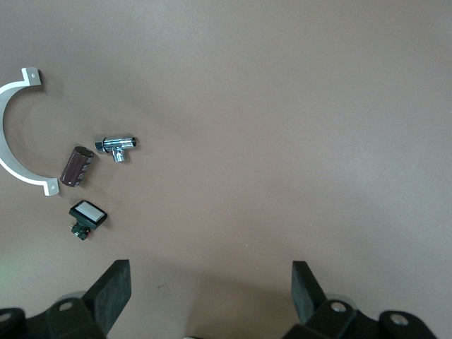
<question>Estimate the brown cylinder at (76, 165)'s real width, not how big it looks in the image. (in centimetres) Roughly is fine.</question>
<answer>3 cm</answer>
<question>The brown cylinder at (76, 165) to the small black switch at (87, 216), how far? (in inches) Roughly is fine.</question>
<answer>3 in</answer>
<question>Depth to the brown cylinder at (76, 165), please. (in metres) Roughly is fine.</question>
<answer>0.43 m</answer>
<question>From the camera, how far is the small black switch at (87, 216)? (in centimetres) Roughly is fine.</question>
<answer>44 cm</answer>
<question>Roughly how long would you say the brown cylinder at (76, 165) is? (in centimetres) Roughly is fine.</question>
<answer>7 cm</answer>
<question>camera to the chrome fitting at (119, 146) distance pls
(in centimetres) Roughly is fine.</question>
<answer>42 cm</answer>
